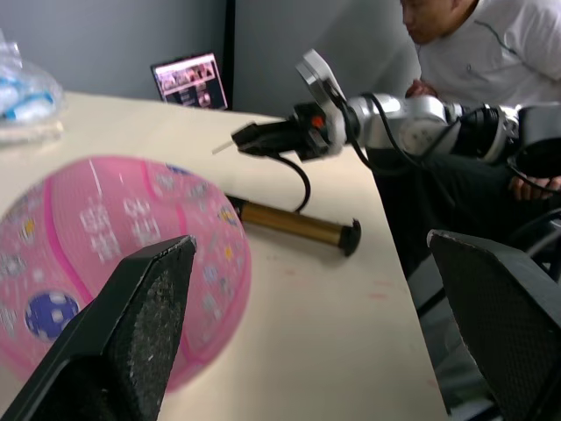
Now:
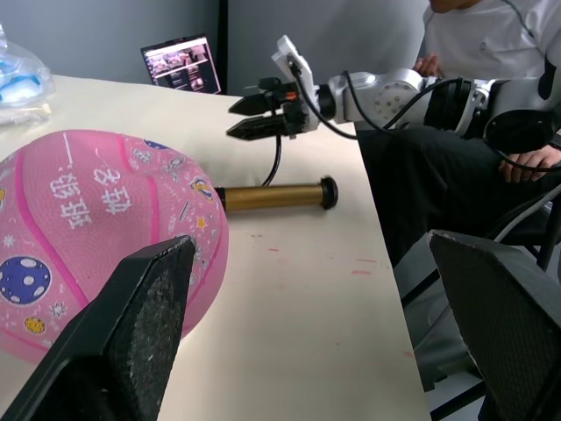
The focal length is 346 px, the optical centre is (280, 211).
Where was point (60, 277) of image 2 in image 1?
hidden
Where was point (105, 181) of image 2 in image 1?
[135, 212]
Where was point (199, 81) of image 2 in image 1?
[206, 97]
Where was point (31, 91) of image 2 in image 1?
[45, 109]
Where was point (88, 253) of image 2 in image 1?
hidden
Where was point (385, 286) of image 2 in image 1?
[404, 311]
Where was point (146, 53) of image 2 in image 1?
[156, 70]
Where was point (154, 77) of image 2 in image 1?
[163, 94]
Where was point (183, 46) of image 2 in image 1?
[191, 63]
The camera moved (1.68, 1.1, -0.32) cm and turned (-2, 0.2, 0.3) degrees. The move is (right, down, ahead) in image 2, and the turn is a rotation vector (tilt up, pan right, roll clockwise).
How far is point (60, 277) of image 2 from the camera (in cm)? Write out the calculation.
Same point in image 1: hidden, so can't triangulate
Estimated depth ~ 17.0 cm
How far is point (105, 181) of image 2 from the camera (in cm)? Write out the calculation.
Same point in image 1: (135, 212)
Lens distortion: small
Corrected for the turn = (135, 212) rotated by (2, -0.2, -0.3) degrees = (133, 201)
Disparity in x = 133 - 105 = 28 px
Pixels from centre = 133 - 280 = -147 px
Depth = (focal length * move right - pixels from centre * move ahead) / disparity = (346 * 1.68 - (-147) * (-0.32)) / 28 = (581.28 - 47.04) / 28 = 534.24 / 28 = 19.1 cm
